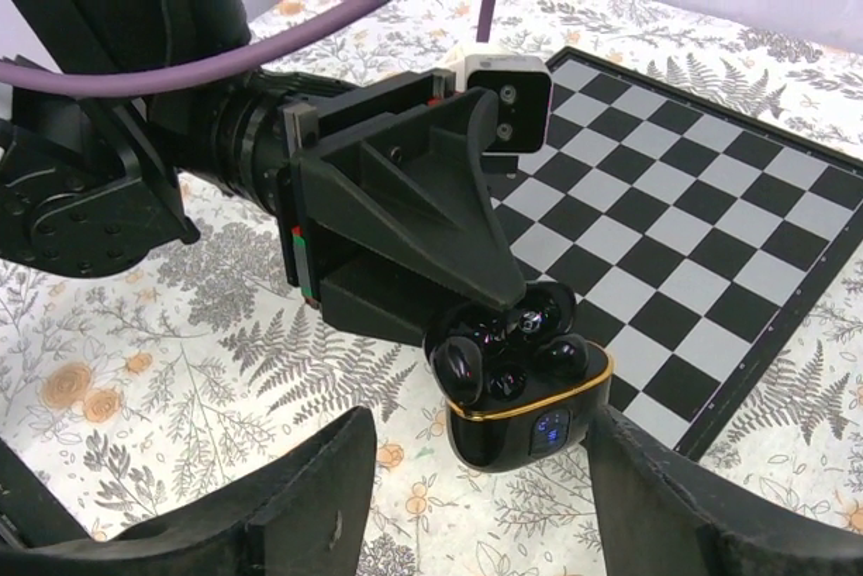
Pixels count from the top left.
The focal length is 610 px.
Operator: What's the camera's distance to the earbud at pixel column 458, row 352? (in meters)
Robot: 0.167 meters
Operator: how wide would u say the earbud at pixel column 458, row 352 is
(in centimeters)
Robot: 1.4 centimeters
